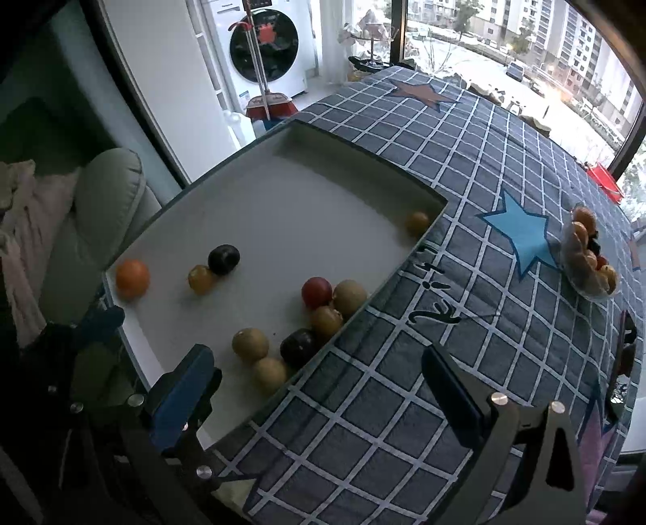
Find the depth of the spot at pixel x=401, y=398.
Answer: 16.1cm.
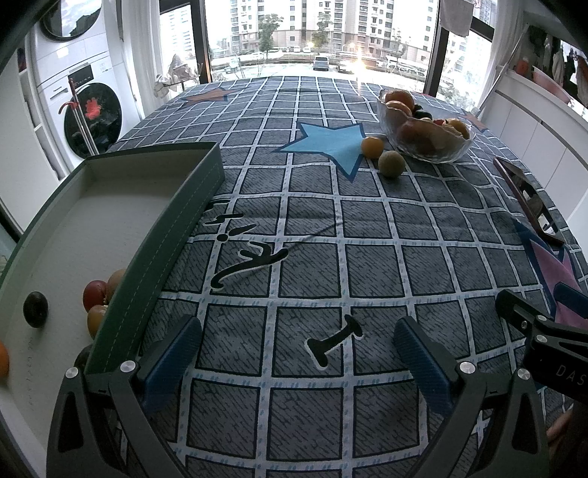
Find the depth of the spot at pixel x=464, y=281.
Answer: 12.4cm.
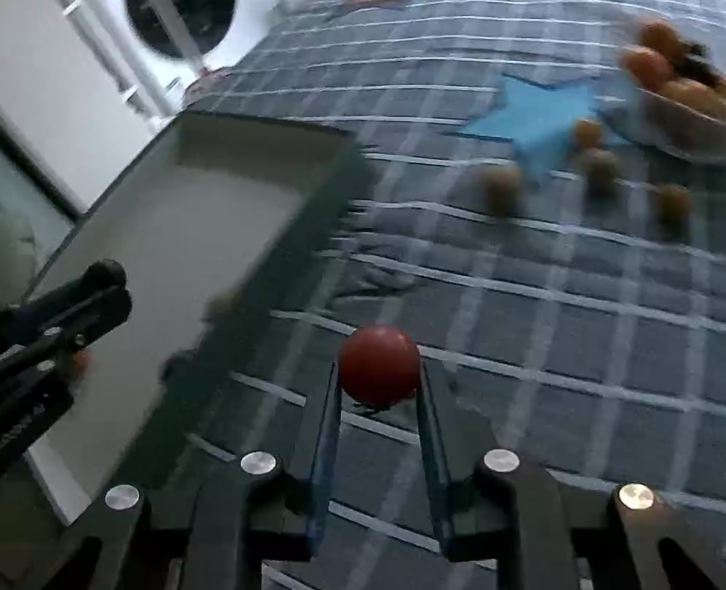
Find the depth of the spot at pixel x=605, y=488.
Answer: 15.5cm.
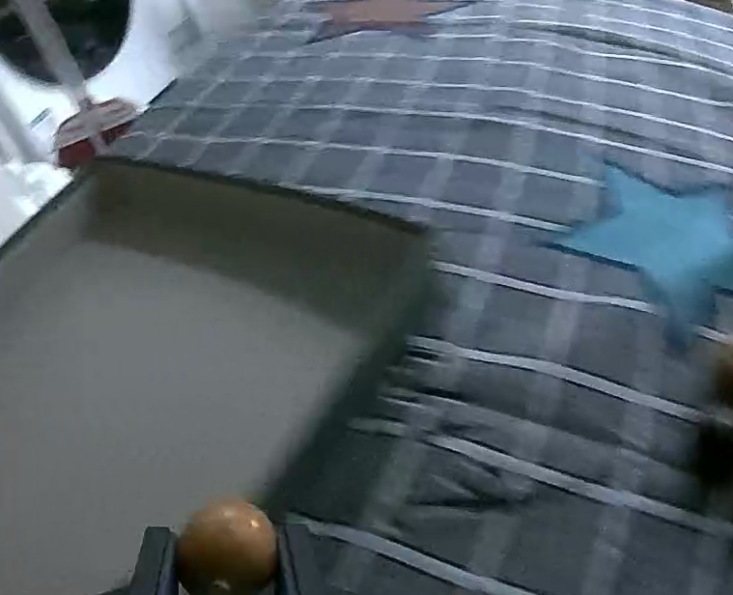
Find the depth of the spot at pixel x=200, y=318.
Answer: 25.6cm.
